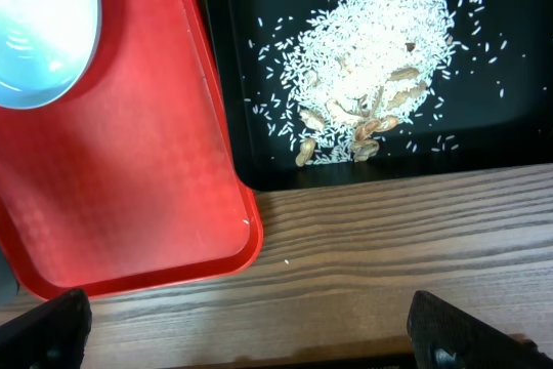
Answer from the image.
Should the jaws be shifted right to match up with the black tray seen at x=516, y=129?
yes
how much further forward from fingertips to the black tray seen at x=516, y=129
[cm] Use a full sentence.
The approach-axis offset between the TCP and the black tray seen at x=516, y=129 is 18.9 centimetres.
